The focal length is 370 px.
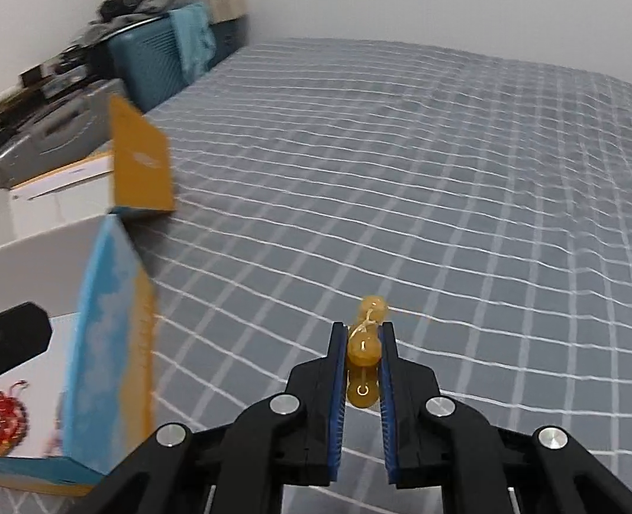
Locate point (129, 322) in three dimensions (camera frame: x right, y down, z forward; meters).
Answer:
(-0.174, 0.061, 0.304)

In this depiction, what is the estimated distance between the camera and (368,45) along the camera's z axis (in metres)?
0.920

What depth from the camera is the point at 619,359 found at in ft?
0.814

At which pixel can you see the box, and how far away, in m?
(114,333), 0.267 m

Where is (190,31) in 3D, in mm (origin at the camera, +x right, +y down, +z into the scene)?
(-416, -688, 929)

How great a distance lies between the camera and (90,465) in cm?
17.0

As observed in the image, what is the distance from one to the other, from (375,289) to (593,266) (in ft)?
0.886

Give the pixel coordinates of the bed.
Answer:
(474,190)

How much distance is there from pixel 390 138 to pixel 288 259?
338 mm

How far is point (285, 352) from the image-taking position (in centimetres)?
32.2

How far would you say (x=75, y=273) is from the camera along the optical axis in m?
0.342

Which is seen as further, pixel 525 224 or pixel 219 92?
pixel 219 92

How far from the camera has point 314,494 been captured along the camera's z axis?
0.224m

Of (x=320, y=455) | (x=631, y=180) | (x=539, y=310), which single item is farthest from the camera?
(x=631, y=180)

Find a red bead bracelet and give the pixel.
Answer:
[3,421]

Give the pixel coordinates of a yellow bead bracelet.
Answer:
(366,351)

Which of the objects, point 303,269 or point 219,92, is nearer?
point 303,269

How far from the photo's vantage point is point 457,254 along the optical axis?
15.39 inches

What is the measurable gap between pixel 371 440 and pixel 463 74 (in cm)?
83.8

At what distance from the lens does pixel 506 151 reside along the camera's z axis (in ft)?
1.796

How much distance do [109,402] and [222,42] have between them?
3.973ft
